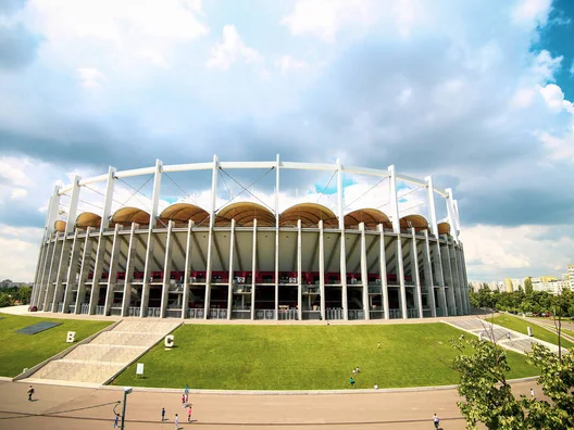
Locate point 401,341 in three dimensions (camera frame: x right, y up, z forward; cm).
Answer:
(1144, -1271, 3156)

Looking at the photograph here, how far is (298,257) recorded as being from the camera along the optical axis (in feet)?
128

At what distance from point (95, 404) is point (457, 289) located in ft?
168

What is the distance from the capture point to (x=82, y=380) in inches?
967

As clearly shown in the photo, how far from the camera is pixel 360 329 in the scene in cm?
3428

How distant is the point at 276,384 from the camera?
76.1 feet

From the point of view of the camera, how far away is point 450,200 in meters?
58.2

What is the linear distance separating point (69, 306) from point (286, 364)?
36076 millimetres

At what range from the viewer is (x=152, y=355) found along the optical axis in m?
27.6

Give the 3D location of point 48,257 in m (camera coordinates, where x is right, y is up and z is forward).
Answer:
(-41.01, -7.48, 53.00)

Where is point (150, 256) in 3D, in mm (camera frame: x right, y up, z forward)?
(-17947, -5577, 40836)

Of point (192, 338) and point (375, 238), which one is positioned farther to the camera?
point (375, 238)

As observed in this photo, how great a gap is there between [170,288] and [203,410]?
996 inches

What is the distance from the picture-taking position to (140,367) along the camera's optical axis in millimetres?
23653

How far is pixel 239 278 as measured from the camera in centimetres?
4310

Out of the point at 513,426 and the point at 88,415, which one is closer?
the point at 513,426

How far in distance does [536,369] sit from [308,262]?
2712 centimetres

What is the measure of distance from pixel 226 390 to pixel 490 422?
17078 millimetres

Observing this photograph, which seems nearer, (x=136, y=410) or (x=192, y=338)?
(x=136, y=410)

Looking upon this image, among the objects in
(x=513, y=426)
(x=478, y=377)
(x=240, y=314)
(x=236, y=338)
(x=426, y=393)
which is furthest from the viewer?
(x=240, y=314)

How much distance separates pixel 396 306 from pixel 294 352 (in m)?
32.6

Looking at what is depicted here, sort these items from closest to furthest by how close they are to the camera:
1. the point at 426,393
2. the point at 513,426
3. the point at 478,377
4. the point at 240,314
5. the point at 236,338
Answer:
the point at 513,426 → the point at 478,377 → the point at 426,393 → the point at 236,338 → the point at 240,314

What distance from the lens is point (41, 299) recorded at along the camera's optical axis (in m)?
51.2
